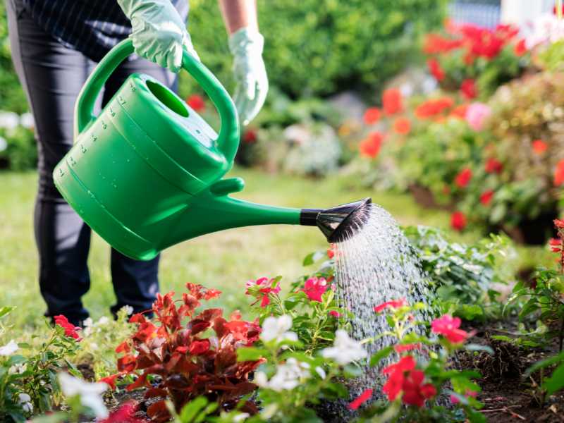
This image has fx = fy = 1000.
(1) Tell me how long the watering can spout is, end to end.
[a] 11 centimetres
[b] 22 centimetres
[c] 31 centimetres
[d] 15 centimetres
Solution: a
(2) What is the true 3D distance from the green rubber glove @ <249, 72> to the green watering can @ <166, 166>?
[a] 47 centimetres
[b] 23 centimetres
[c] 16 centimetres
[d] 33 centimetres
Solution: a
(3) Estimate how far the watering can spout @ <338, 219> lies from the watering can handle @ <189, 66> in the physical scene.
[a] 7 centimetres
[b] 35 centimetres
[c] 76 centimetres
[d] 16 centimetres
Solution: b
